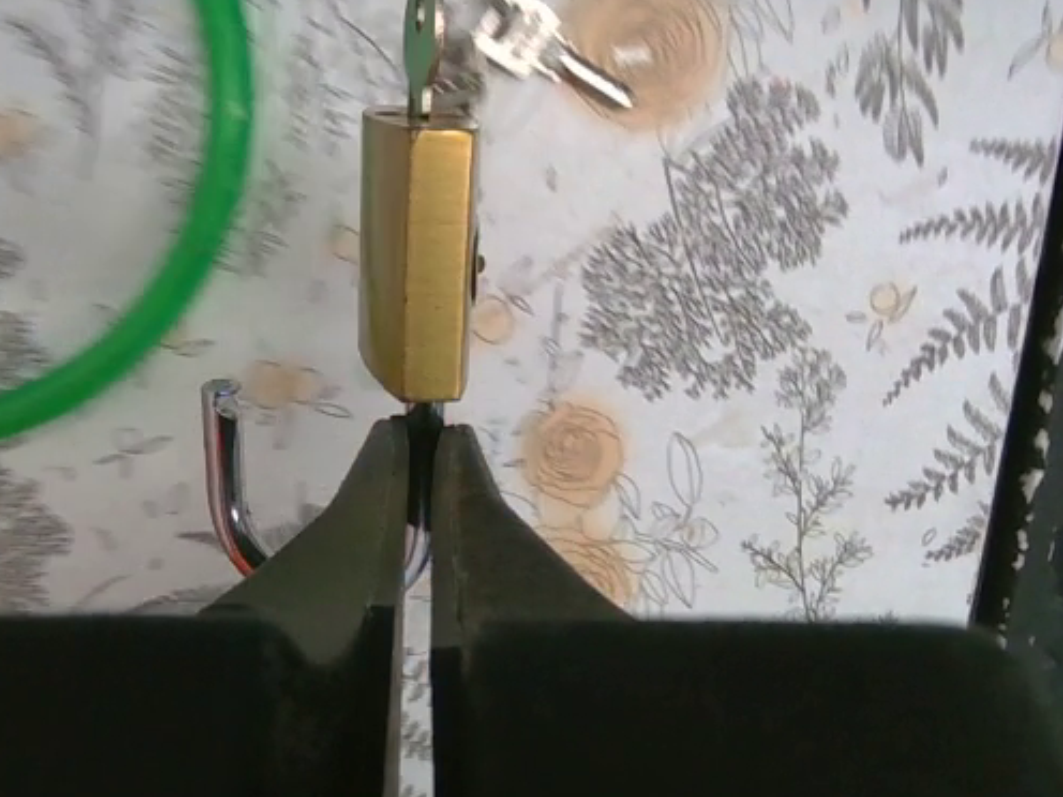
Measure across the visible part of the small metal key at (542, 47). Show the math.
Real size ~ 4.2 cm
Endpoints: (485, 13), (632, 101)
Apparent size = sqrt((632 - 485)**2 + (101 - 13)**2) = 171 px
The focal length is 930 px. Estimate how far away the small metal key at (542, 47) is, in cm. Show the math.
Depth = focal length * real size / apparent size = 930 * 4.2 / 171 = 22.8 cm
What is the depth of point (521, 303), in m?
0.239
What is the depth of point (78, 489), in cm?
25.1
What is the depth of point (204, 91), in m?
0.231
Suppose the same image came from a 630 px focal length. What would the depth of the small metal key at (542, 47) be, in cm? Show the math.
Depth = focal length * real size / apparent size = 630 * 4.2 / 171 = 15.5 cm
